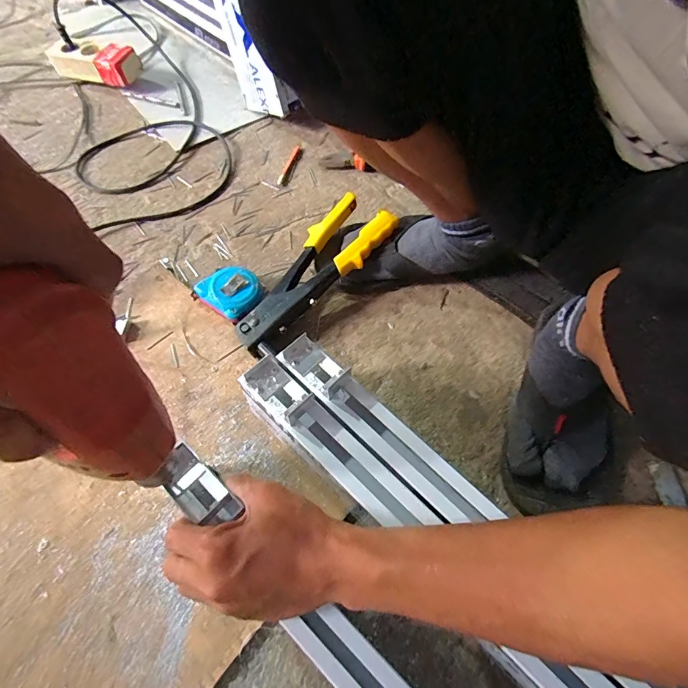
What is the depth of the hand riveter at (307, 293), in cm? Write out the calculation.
Edges: (241, 344), (383, 209)
True size: about 24.7 cm
Size in pixels = sqrt((383 - 241)^2 + (344 - 209)^2) = 196 px
Focal length: about 410 px
Distance from the camera = focal length * true size / size in pixels = 410 * 24.7 / 196 = 51.7 cm
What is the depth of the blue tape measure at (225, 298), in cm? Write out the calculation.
Edges: (211, 308), (252, 271)
True size: about 7.0 cm
Size in pixels = sqrt((252 - 211)^2 + (308 - 271)^2) = 55 px
Distance from the camera = focal length * true size / size in pixels = 410 * 7.0 / 55 = 52.2 cm
